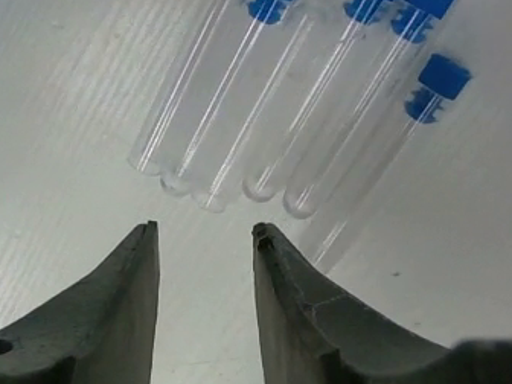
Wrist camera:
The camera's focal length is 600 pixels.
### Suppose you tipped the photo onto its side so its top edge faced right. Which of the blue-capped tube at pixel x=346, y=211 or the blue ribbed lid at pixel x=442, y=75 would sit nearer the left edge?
The blue-capped tube

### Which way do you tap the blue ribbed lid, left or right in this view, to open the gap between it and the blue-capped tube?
Right

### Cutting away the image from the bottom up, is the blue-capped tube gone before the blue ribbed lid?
Yes

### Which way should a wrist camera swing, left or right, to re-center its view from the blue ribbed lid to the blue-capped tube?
Left

